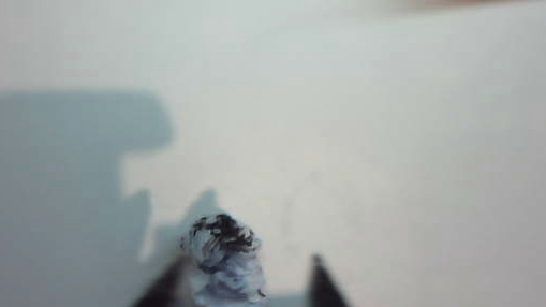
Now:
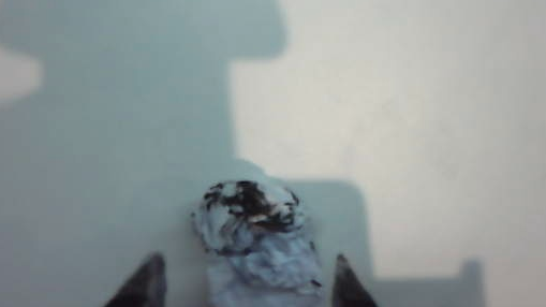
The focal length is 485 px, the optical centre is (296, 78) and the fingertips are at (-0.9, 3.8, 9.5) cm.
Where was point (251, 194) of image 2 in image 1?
[227, 222]
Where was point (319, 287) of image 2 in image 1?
[263, 297]
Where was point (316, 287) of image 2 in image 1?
[261, 297]
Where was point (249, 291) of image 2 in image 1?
[214, 300]
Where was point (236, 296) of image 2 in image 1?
[206, 302]
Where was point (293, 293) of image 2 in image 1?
[245, 301]
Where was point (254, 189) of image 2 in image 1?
[229, 218]
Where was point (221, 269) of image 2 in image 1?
[199, 279]
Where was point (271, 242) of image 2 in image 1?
[234, 260]
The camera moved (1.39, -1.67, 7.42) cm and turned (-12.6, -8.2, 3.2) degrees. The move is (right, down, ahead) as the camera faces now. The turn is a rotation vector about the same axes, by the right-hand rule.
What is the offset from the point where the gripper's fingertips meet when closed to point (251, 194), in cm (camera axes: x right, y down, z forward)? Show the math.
Match in image 1: (227, 222)
Lens distortion: small
Corrected for the turn = (227, 222) rotated by (12.6, 8.2, -3.2) degrees = (303, 112)
Parallax in y = 112 - 194 = -82 px
Pixels from centre = 112 - 78 = 34 px
Depth = (focal length * move down - pixels from centre * move ahead) / parallax = (485 * (-1.67) - 34 * 7.42) / (-82) = (-809.95 - 252.28) / (-82) = -1062.23 / (-82) = 13.0 cm
Right of the camera = (x - centre x) * depth / focal length = (251 - 296) * 13.0 / 485 = -1.2 cm
Down from the camera = (y - centre y) * depth / focal length = (194 - 78) * 13.0 / 485 = 3.1 cm
From the fingertips = (right, down, depth) - fingertips = (-1.2, 3.1, 13.0) - (-0.9, 3.8, 9.5) = (-0.3, -0.7, 3.5) cm
Between the fingers? no
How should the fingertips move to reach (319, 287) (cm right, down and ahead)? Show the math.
Match in image 1: (263, 297)
Lens distortion: small
Corrected for the turn = (263, 297) rotated by (12.6, 8.2, -3.2) degrees = (341, 178)
Parallax in y = 178 - 287 = -109 px
Pixels from centre = 178 - 78 = 100 px
Depth = (focal length * move down - pixels from centre * move ahead) / parallax = (485 * (-1.67) - 100 * 7.42) / (-109) = (-809.95 - 742) / (-109) = -1551.95 / (-109) = 14.2 cm
Right of the camera = (x - centre x) * depth / focal length = (319 - 296) * 14.2 / 485 = 0.7 cm
Down from the camera = (y - centre y) * depth / focal length = (287 - 78) * 14.2 / 485 = 6.1 cm
From the fingertips = (right, down, depth) - fingertips = (0.7, 6.1, 14.2) - (-0.9, 3.8, 9.5) = (1.6, 2.3, 4.7) cm
Between the fingers? no
